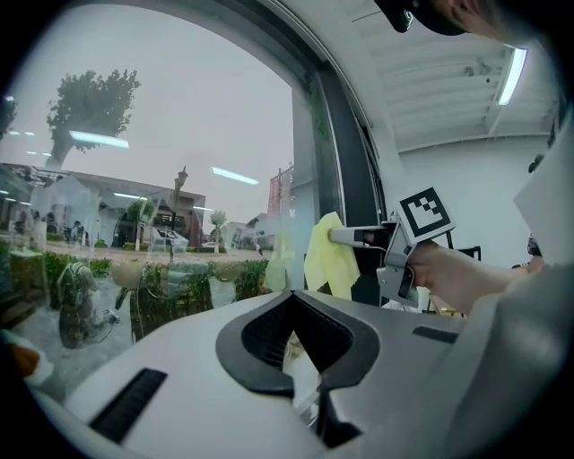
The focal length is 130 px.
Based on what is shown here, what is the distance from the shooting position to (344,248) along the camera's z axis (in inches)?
9.24

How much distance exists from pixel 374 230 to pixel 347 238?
45 mm

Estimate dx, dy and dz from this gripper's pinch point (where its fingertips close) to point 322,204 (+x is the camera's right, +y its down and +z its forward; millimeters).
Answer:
(139, -153, 460)

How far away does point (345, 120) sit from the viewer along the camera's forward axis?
1.760 ft

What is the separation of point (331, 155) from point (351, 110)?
305mm

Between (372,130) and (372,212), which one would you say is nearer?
(372,212)

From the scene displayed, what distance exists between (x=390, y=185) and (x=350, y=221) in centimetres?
110.5

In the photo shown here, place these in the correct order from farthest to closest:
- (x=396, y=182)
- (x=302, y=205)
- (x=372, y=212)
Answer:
(x=396, y=182) → (x=302, y=205) → (x=372, y=212)

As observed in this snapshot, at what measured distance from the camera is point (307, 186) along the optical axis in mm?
617

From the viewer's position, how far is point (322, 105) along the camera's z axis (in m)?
0.606

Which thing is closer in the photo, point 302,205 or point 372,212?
point 372,212

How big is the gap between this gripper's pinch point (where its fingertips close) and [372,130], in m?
1.896

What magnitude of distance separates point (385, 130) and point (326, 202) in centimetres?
149.4

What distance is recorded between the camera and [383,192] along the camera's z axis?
1.178 m

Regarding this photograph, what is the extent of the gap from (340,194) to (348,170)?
11.1 centimetres

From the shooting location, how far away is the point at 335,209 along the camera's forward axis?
1.727 feet

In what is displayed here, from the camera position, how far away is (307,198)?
60.9cm

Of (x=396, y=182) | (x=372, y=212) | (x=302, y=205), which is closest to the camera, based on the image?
(x=372, y=212)

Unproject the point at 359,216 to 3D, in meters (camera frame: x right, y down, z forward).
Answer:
(0.262, -0.042, 0.467)

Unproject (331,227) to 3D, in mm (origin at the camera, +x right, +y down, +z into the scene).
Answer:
(83, -1, 253)

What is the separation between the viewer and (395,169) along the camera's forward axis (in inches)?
43.82

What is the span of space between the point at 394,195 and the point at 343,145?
989mm

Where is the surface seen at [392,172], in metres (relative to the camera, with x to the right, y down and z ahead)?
(1.062, -0.567, 1.127)

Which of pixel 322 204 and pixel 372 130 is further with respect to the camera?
pixel 372 130

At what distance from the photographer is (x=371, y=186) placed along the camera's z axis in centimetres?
45.0
